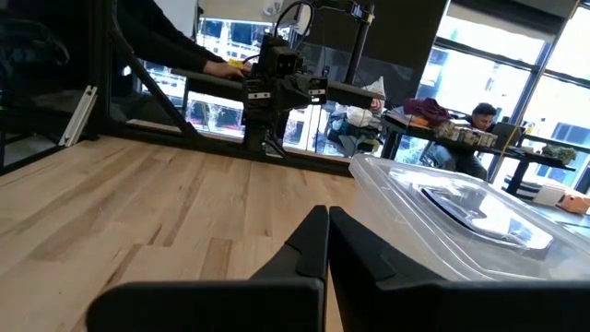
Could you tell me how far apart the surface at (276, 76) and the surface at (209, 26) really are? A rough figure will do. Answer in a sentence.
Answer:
They're about 311 cm apart.
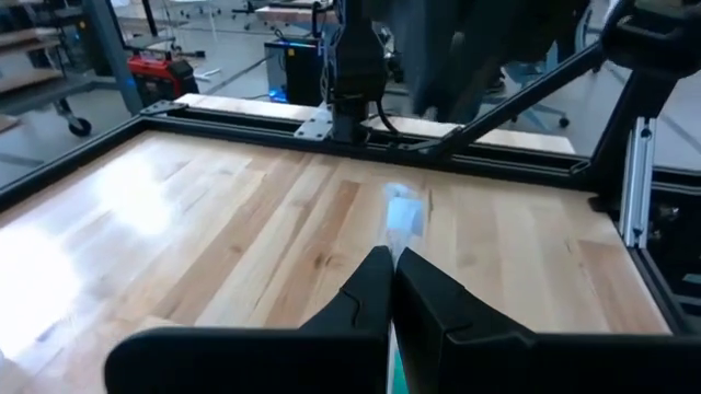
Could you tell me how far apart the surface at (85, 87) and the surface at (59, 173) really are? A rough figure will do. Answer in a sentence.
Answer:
They're about 218 cm apart.
